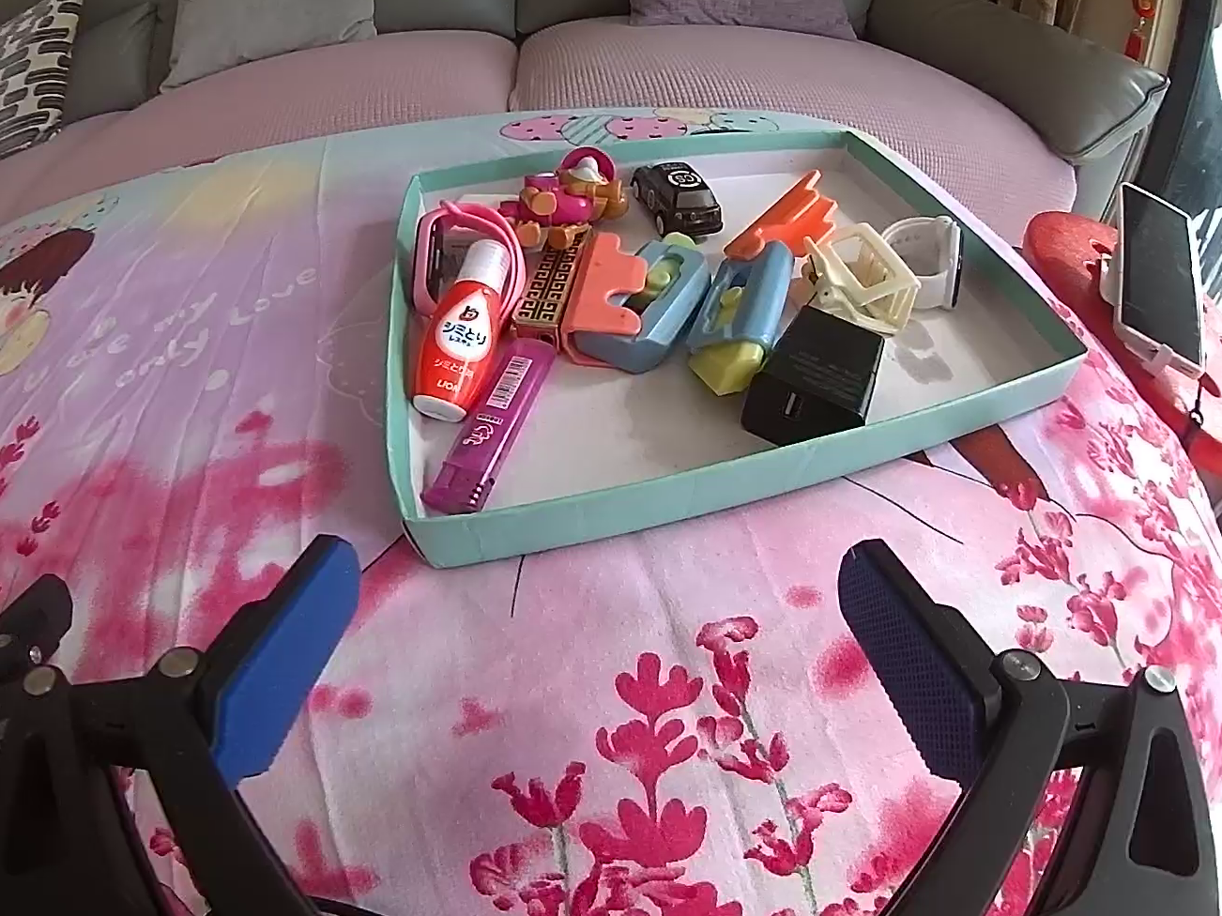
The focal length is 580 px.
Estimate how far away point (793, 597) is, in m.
0.159
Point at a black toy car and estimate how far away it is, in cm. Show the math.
Location: (675, 193)
Endpoints: (653, 216), (706, 183)
Apparent span = sqrt((706 - 653)^2 + (216 - 183)^2) = 62 px
Real span ≈ 3.3 cm
Distance from the camera = focal length * real span / apparent span = 580 * 3.3 / 62 = 30.9 cm
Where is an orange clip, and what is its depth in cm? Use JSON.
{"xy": [800, 215], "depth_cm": 24.2}
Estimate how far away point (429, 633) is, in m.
0.153
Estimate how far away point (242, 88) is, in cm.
60.6
